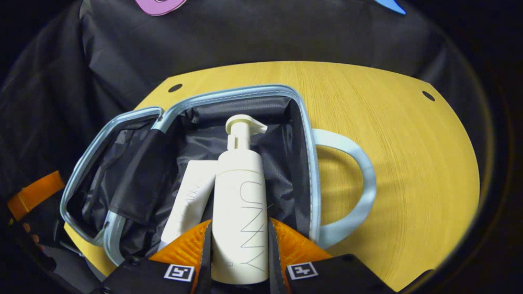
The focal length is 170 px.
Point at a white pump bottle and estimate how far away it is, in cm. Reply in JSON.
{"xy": [238, 212], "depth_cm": 12.0}
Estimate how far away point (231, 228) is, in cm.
11.1
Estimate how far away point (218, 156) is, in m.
0.284
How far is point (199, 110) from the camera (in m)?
0.308
